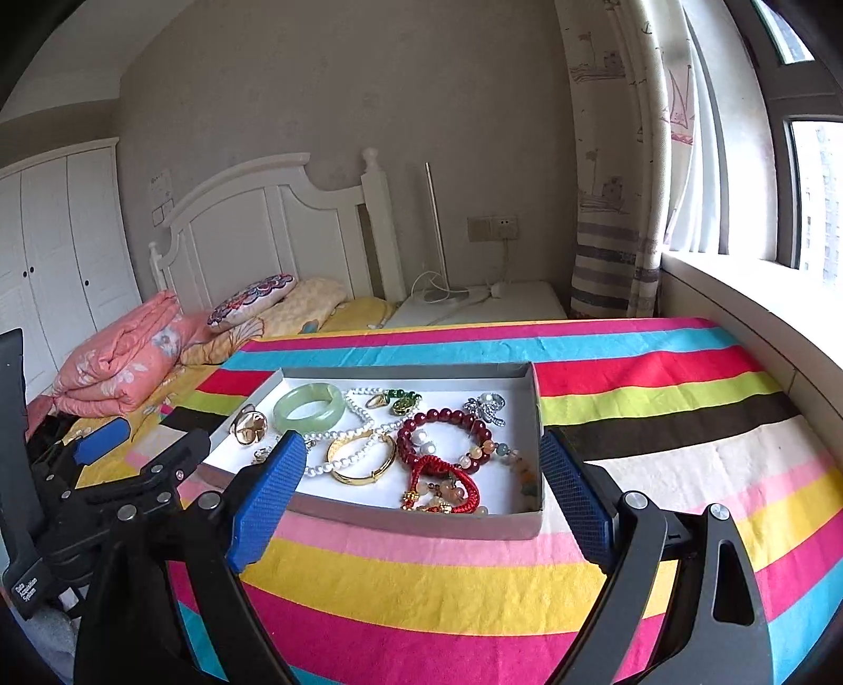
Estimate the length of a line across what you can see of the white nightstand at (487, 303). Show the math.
Physical span ~ 50.1 cm
Edges: (399, 308), (558, 300)
Span in the image = sqrt((558 - 399)**2 + (308 - 300)**2) = 159 px
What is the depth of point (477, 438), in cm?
25.7
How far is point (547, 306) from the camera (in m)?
0.878
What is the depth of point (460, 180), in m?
1.000
